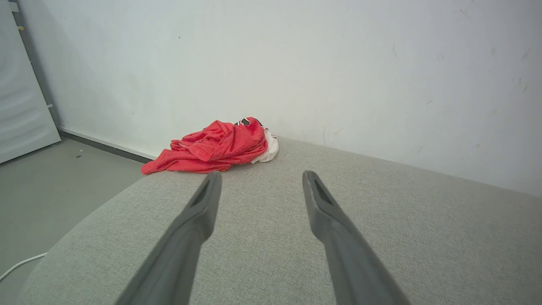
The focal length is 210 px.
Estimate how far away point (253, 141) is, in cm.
38.8
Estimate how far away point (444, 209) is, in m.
0.31
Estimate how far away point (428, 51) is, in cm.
47.7
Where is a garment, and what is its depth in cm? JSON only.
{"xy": [228, 144], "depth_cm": 36.1}
